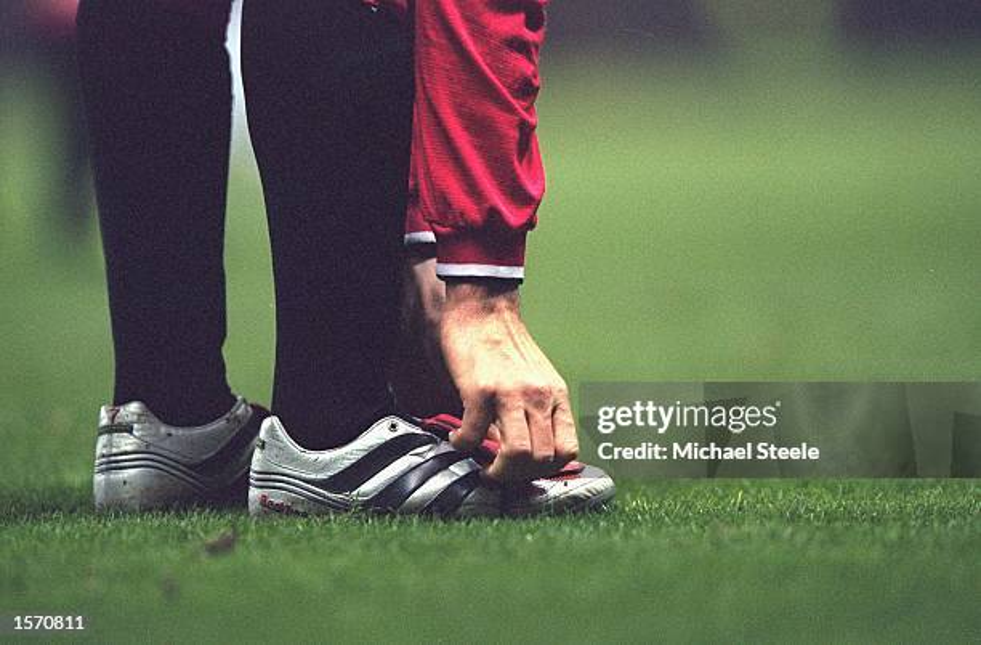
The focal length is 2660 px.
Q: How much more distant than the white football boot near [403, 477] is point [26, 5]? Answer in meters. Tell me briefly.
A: Just about 0.52 metres.
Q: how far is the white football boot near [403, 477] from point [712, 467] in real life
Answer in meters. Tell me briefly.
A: I get 0.50 metres.
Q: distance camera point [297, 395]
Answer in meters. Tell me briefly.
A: I'd say 2.13 metres.
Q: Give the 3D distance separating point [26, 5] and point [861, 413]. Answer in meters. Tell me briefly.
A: My estimate is 0.92 metres.
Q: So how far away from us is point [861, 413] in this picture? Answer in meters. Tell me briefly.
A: It's 2.60 metres away.
